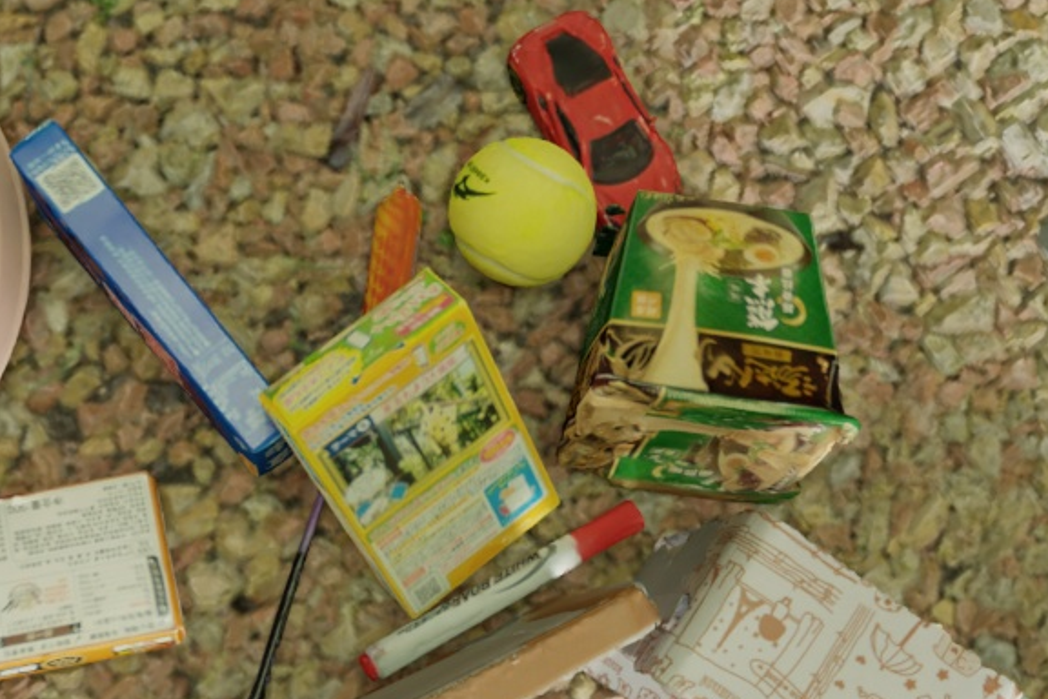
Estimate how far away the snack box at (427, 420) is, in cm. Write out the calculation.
Edges: (341, 331), (498, 552)
Physical size ≈ 11.4 cm
Size in the image = √((498 − 341)² + (552 − 331)²) = 271 px
Focal length ≈ 1670 px
Distance from the camera = focal length × physical size / size in the image = 1670 × 11.4 / 271 = 70.3 cm
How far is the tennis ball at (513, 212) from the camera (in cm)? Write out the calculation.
Edges: (447, 212), (598, 212)
Physical size ≈ 6.7 cm
Size in the image = 598 − 447 = 151 px
Distance from the camera = focal length × physical size / size in the image = 1670 × 6.7 / 151 = 74.1 cm
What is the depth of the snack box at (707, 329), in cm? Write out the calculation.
Edges: (707, 198), (707, 497)
Physical size ≈ 13.1 cm
Size in the image = 497 − 198 = 299 px
Distance from the camera = focal length × physical size / size in the image = 1670 × 13.1 / 299 = 73.2 cm
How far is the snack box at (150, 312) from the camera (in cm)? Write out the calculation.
Edges: (25, 138), (287, 461)
Physical size ≈ 17.7 cm
Size in the image = √((287 − 25)² + (461 − 138)²) = 416 px
Distance from the camera = focal length × physical size / size in the image = 1670 × 17.7 / 416 = 71.1 cm
